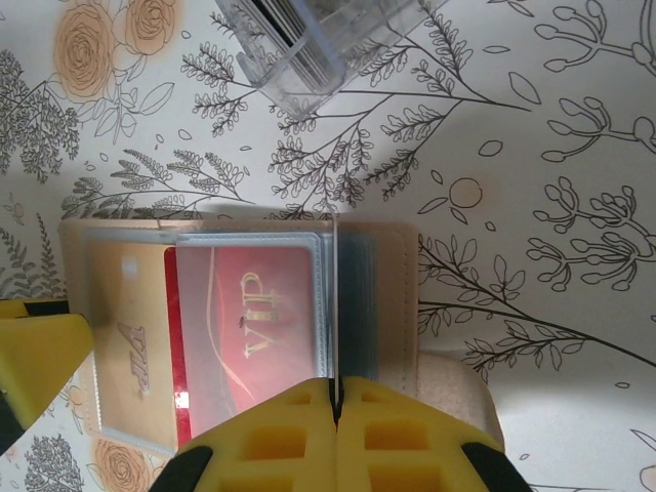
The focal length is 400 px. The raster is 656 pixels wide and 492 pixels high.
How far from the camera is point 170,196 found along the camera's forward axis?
161 mm

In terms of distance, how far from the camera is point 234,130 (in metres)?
0.145

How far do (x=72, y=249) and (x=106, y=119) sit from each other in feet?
0.204

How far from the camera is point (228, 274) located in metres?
0.139

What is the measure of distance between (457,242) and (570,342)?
0.132 feet

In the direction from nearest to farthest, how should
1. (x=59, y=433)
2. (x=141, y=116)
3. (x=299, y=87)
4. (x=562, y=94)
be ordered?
(x=562, y=94)
(x=299, y=87)
(x=141, y=116)
(x=59, y=433)

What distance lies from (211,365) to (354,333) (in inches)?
2.26

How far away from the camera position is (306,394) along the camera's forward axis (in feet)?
0.268

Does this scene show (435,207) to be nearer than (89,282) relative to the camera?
Yes

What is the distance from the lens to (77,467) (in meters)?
0.208

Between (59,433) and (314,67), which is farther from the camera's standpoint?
(59,433)

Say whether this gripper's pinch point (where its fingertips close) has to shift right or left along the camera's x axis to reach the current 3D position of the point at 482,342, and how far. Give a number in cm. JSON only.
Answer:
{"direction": "right", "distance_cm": 4.3}

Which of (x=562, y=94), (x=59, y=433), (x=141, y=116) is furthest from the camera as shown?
(x=59, y=433)

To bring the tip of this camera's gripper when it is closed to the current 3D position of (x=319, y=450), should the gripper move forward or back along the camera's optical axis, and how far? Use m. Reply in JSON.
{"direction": "back", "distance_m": 0.032}

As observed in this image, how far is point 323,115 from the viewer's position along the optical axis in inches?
5.13

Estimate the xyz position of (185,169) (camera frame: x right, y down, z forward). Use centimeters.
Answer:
(-5.7, -3.0, 15.7)

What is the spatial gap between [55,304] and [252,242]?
0.384 ft

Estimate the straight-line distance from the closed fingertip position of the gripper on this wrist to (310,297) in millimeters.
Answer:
39

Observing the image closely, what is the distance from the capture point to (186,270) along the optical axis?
0.484ft

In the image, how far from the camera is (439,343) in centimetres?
12.3

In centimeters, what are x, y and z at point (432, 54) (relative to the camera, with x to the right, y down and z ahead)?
(2.9, -5.5, 11.4)

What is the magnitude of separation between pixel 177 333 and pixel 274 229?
57mm

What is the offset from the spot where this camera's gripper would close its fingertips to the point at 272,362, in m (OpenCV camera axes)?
(-0.021, 0.003, 0.041)

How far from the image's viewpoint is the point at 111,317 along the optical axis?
17.0 centimetres

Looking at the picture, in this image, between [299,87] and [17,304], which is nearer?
[299,87]

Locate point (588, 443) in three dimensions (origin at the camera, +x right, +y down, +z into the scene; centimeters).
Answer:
(7.1, 5.4, 10.8)

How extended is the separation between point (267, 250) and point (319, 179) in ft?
0.096
